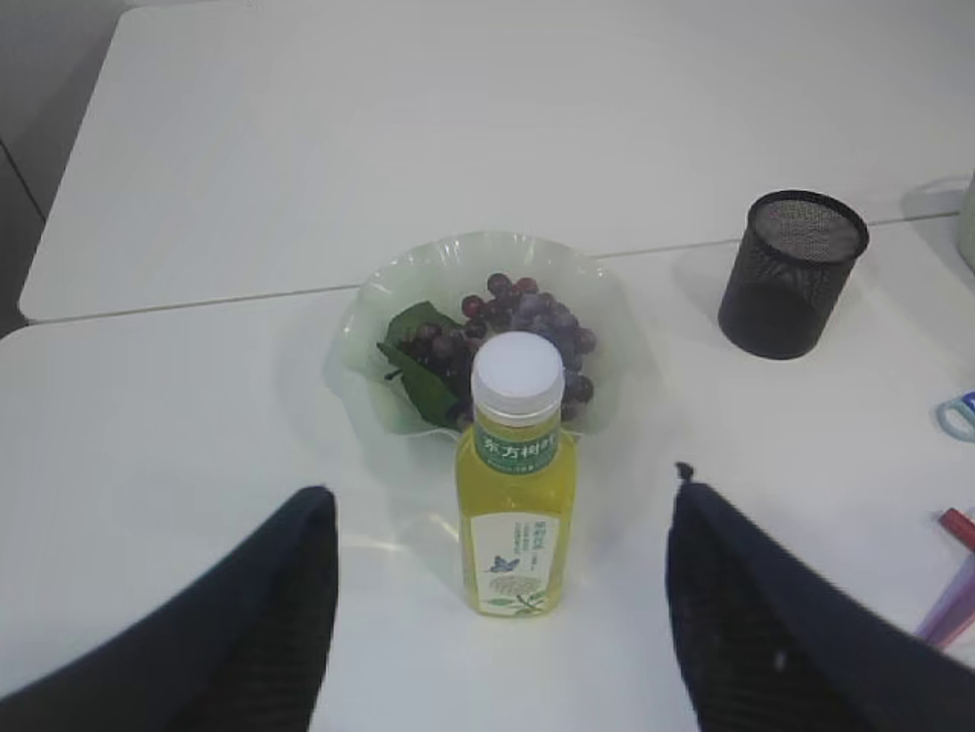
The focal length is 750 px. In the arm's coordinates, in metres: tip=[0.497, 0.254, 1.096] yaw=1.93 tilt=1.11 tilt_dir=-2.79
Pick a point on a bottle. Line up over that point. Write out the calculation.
Bottle: pixel (517, 475)
Where the gripper would land: below the image
Offset right in the image ≈ 0.014 m
Offset up in the image ≈ 0.131 m
Image right, in the arm's axes = (cos(yaw), sin(yaw)) = (cos(1.93), sin(1.93)) = (-0.352, 0.936)
Image up, in the arm's axes = (-sin(yaw), cos(yaw)) = (-0.936, -0.352)
Move = offset right × image right + offset up × image up = 0.014 × (-0.352, 0.936) + 0.131 × (-0.936, -0.352) = (-0.128, -0.033) m
Goal = tip + move = (0.497, 0.254) + (-0.128, -0.033) = (0.369, 0.221) m
Distance to move = √((-0.128)² + (-0.033)²) = 0.132 m
Already lined up (within 0.02 m)? 0.132 ≥ 0.02, so no
